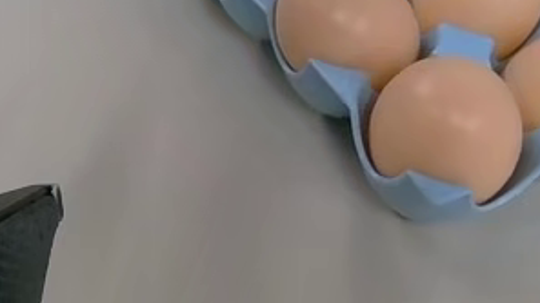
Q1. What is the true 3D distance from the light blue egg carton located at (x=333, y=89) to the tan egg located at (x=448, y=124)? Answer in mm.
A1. 36 mm.

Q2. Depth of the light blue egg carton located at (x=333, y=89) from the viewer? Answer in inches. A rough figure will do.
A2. 8 in.

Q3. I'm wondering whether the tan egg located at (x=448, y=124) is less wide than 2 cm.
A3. No.

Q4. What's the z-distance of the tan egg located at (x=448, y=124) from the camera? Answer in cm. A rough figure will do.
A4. 18 cm.

